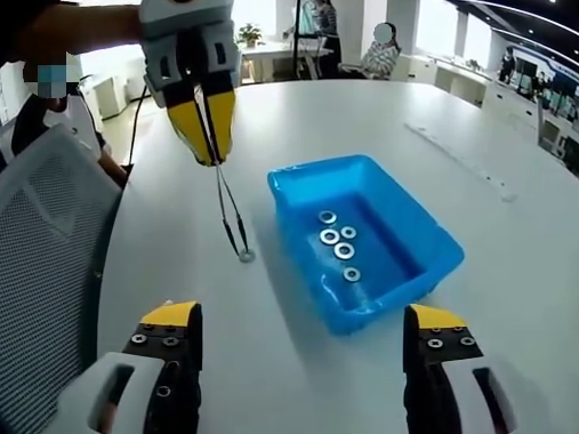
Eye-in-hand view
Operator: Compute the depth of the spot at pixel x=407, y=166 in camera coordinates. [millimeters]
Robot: Around 349 mm.
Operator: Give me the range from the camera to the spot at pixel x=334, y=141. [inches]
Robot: Around 16.0 in.
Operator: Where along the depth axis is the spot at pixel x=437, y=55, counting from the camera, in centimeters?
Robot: Around 345.9 cm.
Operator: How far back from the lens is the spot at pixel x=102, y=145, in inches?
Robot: Around 27.0 in.
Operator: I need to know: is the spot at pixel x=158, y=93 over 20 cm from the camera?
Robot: No.
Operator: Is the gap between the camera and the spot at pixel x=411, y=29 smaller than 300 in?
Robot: Yes.
